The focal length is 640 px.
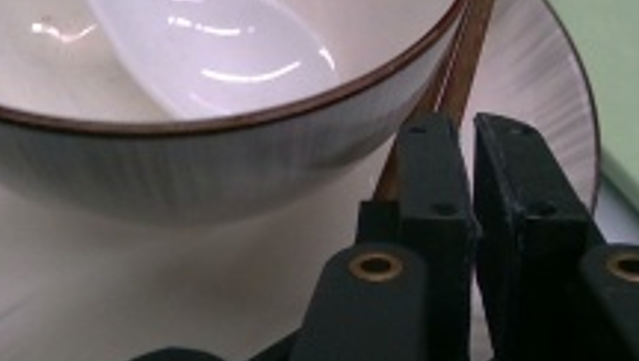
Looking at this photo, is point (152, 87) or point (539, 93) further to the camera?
point (539, 93)

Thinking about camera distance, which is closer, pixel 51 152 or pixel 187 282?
pixel 51 152

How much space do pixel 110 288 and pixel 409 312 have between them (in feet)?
0.340

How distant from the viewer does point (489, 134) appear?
0.098m

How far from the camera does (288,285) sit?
0.156 meters

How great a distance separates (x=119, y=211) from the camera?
0.117 m

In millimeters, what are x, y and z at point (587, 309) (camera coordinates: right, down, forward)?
(29, 14, 68)

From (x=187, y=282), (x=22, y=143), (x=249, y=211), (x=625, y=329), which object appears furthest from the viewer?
(x=187, y=282)

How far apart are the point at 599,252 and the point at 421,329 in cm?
2.5

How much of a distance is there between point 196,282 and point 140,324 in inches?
0.59

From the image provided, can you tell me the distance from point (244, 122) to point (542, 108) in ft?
0.341

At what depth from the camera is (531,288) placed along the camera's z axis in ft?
0.257

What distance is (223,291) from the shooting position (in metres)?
0.154

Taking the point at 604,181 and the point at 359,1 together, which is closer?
the point at 359,1

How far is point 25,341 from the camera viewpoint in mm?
143

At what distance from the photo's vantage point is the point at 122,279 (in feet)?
0.504

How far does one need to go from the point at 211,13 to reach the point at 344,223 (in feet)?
0.199

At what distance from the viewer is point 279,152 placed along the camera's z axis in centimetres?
10.4

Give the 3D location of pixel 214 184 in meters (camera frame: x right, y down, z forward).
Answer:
(-0.017, 0.001, 0.107)

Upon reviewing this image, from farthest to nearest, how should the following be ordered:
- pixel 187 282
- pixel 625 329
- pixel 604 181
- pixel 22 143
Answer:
pixel 604 181
pixel 187 282
pixel 22 143
pixel 625 329

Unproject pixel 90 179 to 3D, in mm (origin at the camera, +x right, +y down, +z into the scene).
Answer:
(-35, 0, 104)

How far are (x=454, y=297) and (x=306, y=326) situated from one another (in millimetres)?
23

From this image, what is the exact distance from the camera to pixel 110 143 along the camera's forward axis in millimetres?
93
